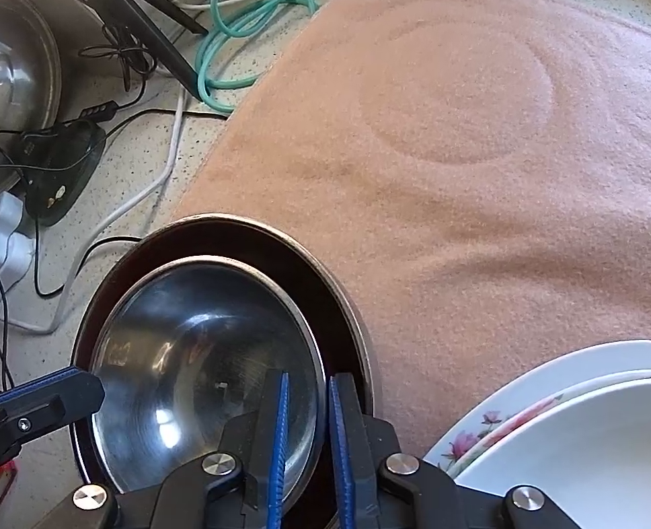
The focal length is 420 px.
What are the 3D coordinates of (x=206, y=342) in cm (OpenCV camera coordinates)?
(-5.0, 3.3, 16.9)

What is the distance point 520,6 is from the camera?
23.2cm

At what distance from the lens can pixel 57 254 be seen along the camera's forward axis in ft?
1.175

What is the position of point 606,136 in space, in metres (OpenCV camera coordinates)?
(0.155, -0.071, 0.181)

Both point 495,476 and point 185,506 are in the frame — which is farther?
point 495,476

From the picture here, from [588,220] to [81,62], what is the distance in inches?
22.79

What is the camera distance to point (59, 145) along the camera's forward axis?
1.322ft

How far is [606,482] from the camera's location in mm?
127

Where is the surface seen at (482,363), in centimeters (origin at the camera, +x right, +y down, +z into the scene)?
(7.0, 4.3, 17.2)

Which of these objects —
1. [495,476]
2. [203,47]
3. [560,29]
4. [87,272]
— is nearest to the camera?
[495,476]

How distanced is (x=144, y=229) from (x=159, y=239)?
0.582ft

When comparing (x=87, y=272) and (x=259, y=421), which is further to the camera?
(x=87, y=272)

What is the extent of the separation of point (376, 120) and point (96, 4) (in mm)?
264

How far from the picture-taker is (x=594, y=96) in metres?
0.191

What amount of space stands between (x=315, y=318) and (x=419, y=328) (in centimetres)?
7.4

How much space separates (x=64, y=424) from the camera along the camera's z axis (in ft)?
0.425

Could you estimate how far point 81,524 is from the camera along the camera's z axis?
52 millimetres

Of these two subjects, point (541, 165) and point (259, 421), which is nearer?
point (259, 421)

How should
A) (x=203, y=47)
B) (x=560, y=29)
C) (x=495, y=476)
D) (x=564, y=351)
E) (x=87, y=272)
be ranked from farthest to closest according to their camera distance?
(x=203, y=47), (x=87, y=272), (x=560, y=29), (x=564, y=351), (x=495, y=476)

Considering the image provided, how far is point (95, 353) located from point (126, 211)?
0.208 meters

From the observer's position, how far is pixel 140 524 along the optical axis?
0.202 ft

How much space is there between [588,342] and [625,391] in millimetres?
56

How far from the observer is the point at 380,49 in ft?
0.829
